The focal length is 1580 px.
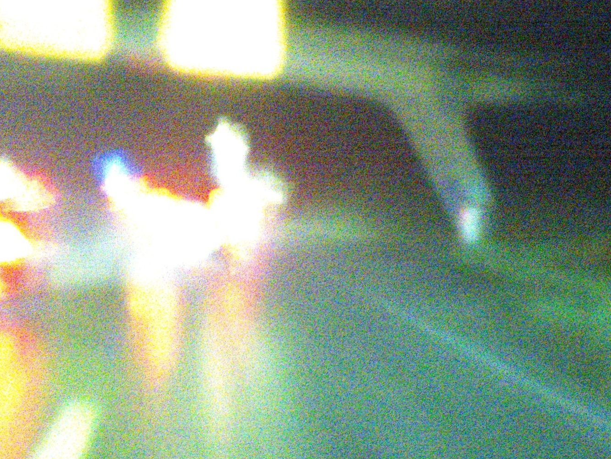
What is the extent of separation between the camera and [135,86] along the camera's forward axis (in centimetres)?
4474

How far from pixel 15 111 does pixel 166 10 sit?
5.36 metres

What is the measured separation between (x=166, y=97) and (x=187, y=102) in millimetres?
626

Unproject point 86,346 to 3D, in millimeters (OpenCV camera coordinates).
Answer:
(-6256, 3324, 45048)

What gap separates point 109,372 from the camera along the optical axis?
45.2 m

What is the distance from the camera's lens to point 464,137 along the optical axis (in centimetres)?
5206

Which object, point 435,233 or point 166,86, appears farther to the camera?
point 435,233

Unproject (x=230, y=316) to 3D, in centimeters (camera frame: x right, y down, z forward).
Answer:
(-224, 257, 4687)

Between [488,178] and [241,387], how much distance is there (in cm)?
1169

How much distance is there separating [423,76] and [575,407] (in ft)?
134

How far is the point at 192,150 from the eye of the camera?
46400 mm

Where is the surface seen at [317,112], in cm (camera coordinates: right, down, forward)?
(36, -344, 4673)

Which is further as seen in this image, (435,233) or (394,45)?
(435,233)

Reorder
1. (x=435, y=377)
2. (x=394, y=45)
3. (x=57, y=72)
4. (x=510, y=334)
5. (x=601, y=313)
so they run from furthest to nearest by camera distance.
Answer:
(x=394, y=45), (x=57, y=72), (x=601, y=313), (x=510, y=334), (x=435, y=377)

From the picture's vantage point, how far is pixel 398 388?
40.8ft

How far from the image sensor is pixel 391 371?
44.1ft

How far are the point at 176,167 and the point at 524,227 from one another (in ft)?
35.2

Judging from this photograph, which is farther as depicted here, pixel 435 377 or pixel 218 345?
pixel 218 345

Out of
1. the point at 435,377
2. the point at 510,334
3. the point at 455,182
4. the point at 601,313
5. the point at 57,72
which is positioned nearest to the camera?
the point at 435,377

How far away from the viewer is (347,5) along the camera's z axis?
4650cm

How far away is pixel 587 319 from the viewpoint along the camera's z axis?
1835cm

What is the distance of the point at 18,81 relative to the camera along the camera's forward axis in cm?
4398

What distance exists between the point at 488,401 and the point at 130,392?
34771 mm
